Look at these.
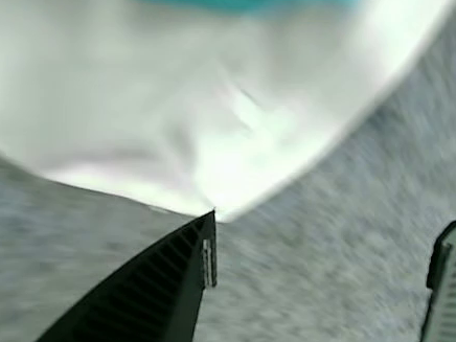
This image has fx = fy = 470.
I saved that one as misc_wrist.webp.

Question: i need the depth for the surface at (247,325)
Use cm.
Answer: around 15.1 centimetres

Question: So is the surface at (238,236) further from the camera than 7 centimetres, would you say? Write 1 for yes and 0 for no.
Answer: 1

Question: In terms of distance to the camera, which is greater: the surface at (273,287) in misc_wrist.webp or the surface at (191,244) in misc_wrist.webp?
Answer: the surface at (273,287) in misc_wrist.webp

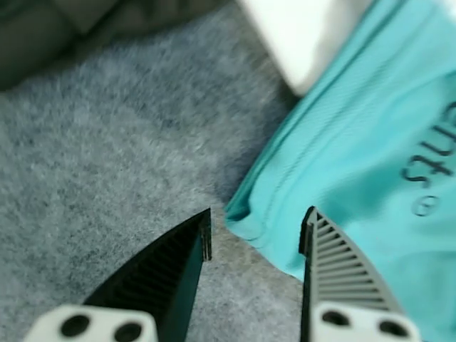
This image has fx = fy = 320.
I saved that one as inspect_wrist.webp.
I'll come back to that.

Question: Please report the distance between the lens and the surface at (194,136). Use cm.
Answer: around 15.9 centimetres

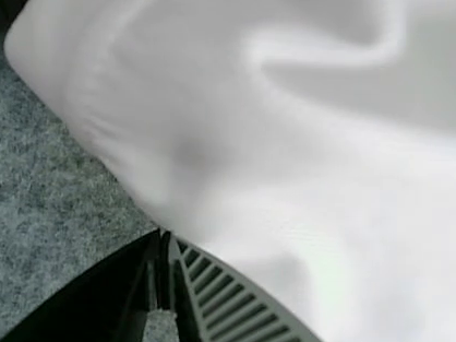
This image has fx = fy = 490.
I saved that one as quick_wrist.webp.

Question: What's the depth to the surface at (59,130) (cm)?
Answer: around 15.0 centimetres

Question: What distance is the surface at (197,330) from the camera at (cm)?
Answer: around 10.0 centimetres

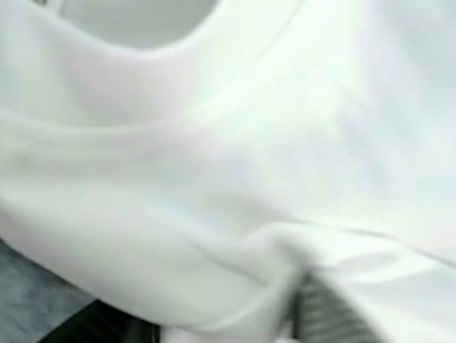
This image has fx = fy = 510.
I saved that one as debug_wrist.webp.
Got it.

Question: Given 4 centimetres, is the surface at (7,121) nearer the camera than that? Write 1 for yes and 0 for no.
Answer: 0

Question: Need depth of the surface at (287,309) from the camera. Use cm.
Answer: around 11.7 centimetres

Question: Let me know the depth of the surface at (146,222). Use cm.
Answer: around 10.5 centimetres

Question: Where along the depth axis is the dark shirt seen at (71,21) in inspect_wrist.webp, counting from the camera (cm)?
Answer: around 14.0 centimetres

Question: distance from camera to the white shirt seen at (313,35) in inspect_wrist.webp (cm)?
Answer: around 15.2 centimetres

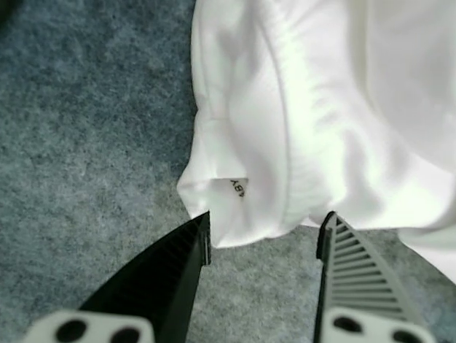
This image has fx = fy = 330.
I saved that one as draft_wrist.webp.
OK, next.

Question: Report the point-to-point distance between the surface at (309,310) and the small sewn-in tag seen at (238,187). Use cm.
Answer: around 8.5 centimetres

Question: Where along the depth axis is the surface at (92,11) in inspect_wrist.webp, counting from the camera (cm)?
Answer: around 14.0 centimetres

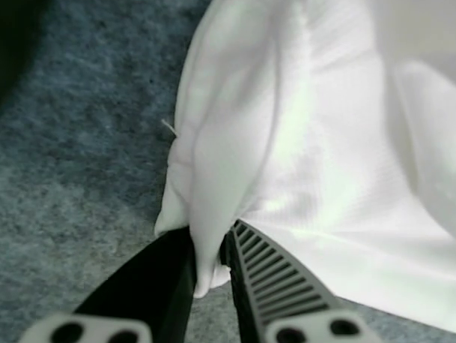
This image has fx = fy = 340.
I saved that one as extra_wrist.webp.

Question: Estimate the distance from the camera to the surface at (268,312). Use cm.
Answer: around 9.5 centimetres

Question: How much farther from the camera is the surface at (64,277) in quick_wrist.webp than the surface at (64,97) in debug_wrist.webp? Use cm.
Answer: 6.5 centimetres

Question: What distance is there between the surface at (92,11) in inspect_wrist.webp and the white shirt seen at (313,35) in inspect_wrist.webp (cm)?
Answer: around 9.9 centimetres

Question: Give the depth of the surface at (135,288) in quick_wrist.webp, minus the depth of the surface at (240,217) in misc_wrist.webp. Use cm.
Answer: -2.5 centimetres

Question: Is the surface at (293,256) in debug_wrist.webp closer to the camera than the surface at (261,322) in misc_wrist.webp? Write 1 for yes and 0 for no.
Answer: 1

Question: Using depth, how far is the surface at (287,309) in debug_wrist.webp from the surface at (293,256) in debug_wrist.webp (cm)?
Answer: around 1.3 centimetres

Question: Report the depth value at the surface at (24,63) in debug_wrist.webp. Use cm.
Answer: around 9.5 centimetres

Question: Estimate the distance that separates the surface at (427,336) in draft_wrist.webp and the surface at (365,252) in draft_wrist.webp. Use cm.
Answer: around 3.2 centimetres

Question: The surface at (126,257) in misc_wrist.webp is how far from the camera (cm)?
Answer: around 13.8 centimetres

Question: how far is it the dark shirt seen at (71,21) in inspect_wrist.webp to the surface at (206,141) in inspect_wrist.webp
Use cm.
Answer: around 7.8 centimetres

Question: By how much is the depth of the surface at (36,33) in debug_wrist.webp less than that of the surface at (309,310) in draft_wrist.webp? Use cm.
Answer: 7.9 centimetres

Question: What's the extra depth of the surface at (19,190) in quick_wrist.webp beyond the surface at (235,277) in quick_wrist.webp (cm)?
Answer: around 3.7 centimetres

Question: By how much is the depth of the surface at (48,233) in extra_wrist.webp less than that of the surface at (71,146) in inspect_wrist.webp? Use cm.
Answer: 3.3 centimetres

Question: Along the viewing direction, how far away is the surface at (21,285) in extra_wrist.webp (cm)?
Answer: around 13.8 centimetres

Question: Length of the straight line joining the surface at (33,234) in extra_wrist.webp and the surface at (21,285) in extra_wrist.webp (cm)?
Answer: around 3.0 centimetres

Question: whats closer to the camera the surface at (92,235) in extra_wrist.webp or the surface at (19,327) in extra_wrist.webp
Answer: the surface at (92,235) in extra_wrist.webp

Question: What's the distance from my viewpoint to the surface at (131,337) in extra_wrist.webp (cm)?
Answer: around 8.3 centimetres

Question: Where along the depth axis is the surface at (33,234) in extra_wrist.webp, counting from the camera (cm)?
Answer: around 12.4 centimetres

